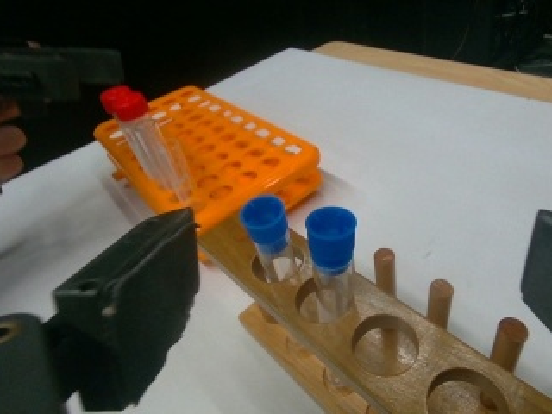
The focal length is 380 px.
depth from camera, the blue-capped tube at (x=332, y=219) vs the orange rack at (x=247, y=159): closer
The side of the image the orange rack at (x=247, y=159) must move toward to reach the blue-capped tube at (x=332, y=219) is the right.
